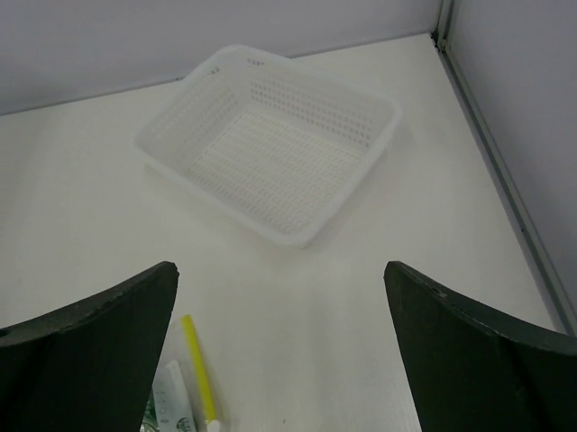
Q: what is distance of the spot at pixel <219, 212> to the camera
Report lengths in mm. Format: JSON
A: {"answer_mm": 561}
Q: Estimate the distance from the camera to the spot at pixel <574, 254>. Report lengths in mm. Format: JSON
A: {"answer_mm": 412}
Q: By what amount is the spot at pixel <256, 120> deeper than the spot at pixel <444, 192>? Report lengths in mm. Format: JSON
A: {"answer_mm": 136}
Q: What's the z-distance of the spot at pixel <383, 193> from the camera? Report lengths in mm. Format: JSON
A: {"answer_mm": 526}
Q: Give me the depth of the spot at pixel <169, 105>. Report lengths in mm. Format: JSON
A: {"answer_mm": 562}
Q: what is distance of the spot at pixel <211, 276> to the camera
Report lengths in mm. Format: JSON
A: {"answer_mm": 507}
